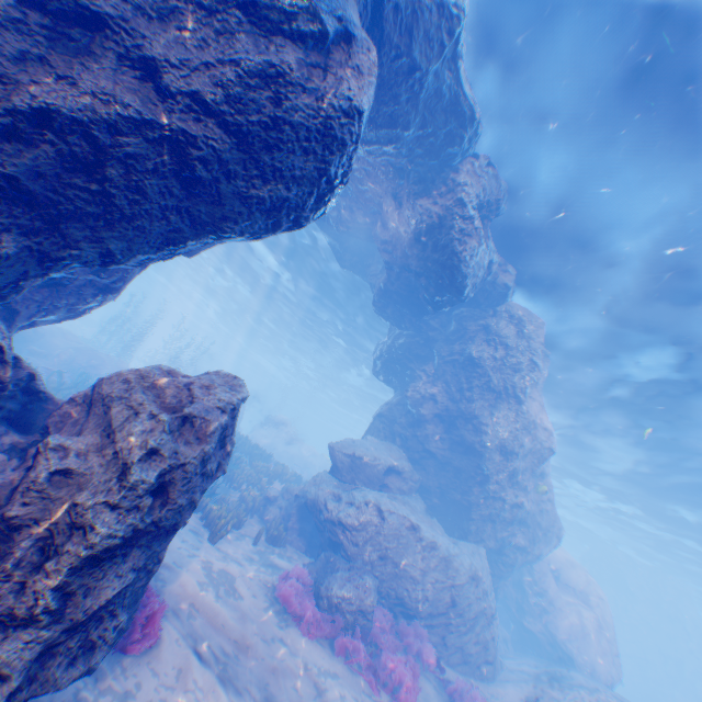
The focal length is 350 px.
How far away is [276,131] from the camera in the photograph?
4586 mm

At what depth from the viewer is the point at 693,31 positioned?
6246 mm

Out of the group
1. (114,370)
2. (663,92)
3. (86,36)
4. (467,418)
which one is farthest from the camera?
(114,370)

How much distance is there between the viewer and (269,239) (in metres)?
21.6

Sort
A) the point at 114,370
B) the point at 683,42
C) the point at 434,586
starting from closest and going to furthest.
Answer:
the point at 683,42
the point at 434,586
the point at 114,370

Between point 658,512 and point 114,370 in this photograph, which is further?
point 658,512

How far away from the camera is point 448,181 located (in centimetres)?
976

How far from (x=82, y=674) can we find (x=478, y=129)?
12.3 metres

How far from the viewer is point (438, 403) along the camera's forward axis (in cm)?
1449

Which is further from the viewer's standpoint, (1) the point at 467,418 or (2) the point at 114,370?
(2) the point at 114,370

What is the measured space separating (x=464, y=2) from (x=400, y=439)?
1372cm

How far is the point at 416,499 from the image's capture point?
13945 millimetres

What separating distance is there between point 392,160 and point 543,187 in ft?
14.5

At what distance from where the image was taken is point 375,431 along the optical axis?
1641cm

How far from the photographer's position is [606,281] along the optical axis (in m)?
11.5

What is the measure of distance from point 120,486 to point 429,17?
889 cm

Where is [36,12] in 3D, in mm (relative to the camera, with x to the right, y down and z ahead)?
(-3039, -3273, 3395)

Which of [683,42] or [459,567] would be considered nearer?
[683,42]

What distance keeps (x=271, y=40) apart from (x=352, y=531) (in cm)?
1160

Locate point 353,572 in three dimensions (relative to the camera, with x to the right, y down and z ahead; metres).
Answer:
(0.08, 6.39, 10.15)

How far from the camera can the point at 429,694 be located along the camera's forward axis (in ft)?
30.4

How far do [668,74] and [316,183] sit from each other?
7479 millimetres

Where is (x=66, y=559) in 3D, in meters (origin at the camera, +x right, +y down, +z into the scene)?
(-2.66, 1.95, 3.28)
